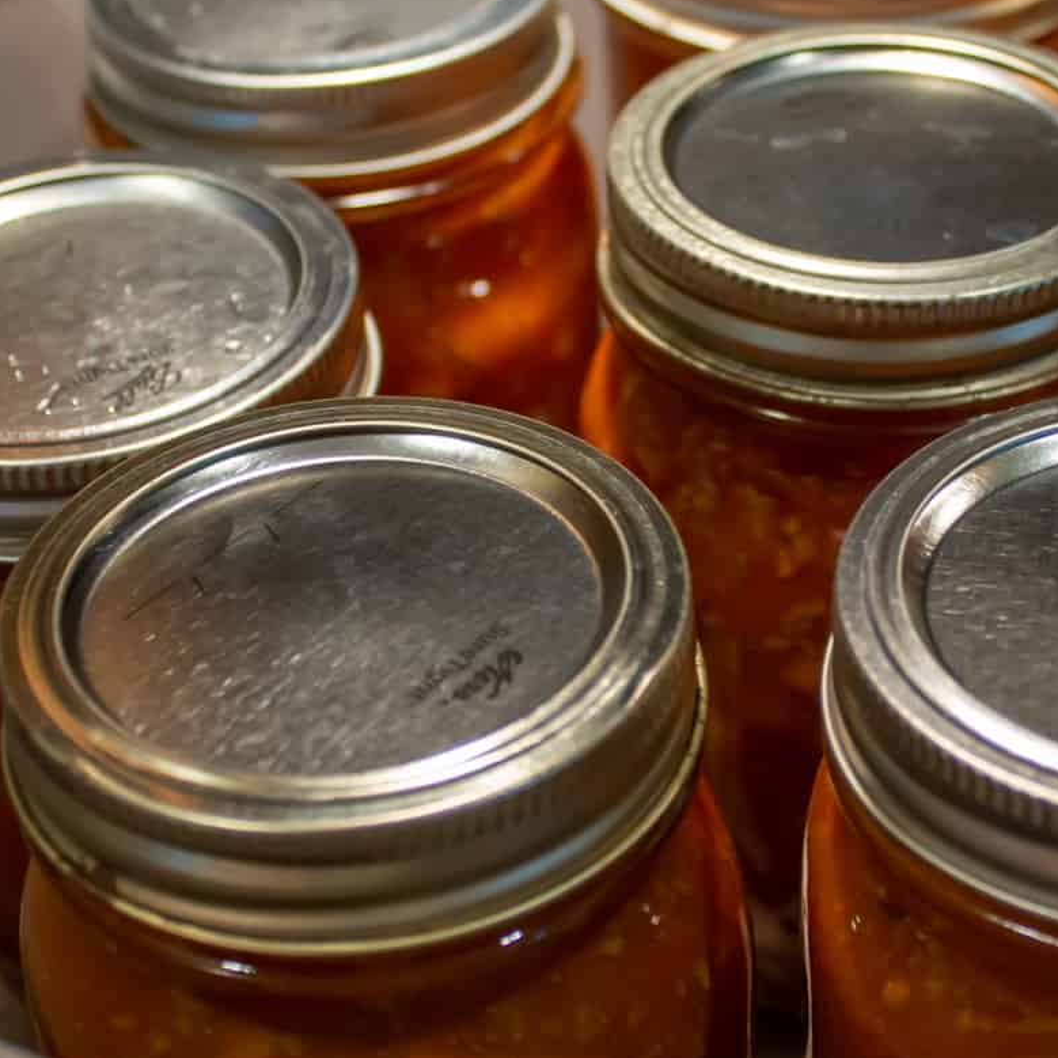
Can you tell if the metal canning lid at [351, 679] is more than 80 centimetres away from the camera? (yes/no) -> No
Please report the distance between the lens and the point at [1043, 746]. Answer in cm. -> 31.9 centimetres, roughly.
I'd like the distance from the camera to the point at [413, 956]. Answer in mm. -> I'd say 322 millimetres.
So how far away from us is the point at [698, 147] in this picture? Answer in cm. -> 41.6 centimetres.
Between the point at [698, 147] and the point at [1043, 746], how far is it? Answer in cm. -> That's roughly 12.7 centimetres.
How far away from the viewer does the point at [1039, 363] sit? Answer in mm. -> That's 385 millimetres.
